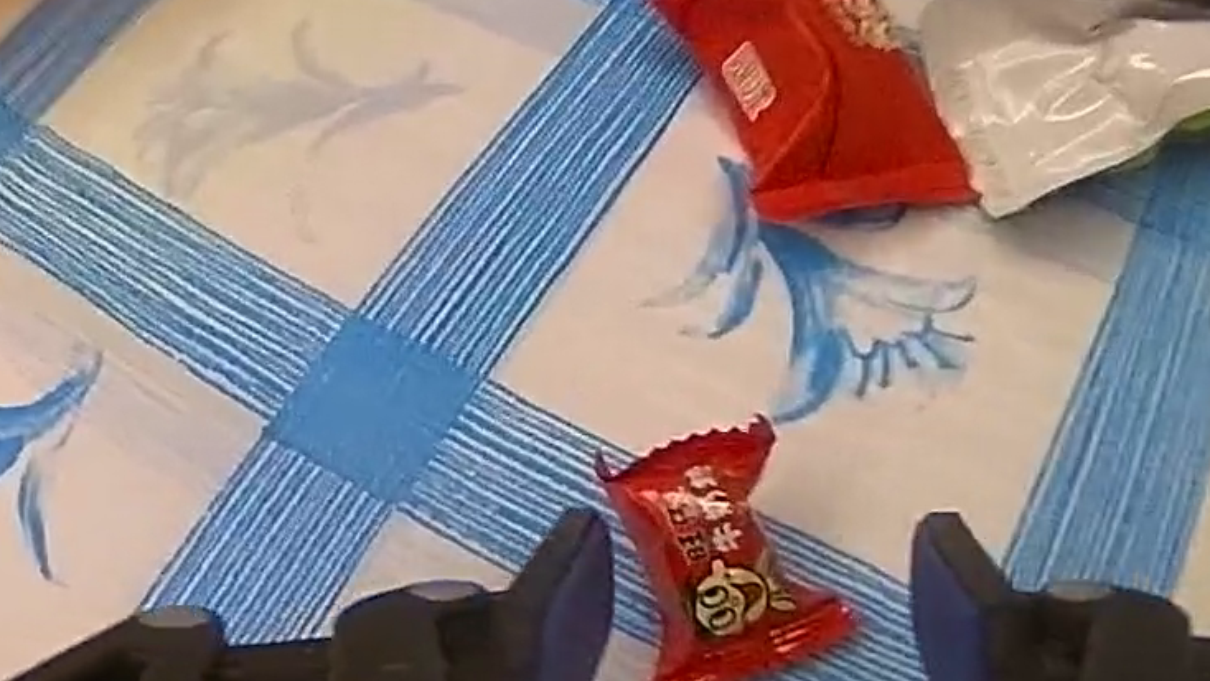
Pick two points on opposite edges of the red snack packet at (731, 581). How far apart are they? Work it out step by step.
True span ~ 3.7 cm
Edges: (689, 438), (759, 675)
Apparent span = sqrt((759 - 689)**2 + (675 - 438)**2) = 247 px
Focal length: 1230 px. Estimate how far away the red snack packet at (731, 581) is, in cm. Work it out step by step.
Depth = focal length * true span / apparent span = 1230 * 3.7 / 247 = 18.4 cm
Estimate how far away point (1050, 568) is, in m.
0.191
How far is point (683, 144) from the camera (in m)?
0.237
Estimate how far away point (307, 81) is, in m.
0.239
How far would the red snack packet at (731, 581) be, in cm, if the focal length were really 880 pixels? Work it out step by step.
Depth = focal length * true span / apparent span = 880 * 3.7 / 247 = 13.2 cm
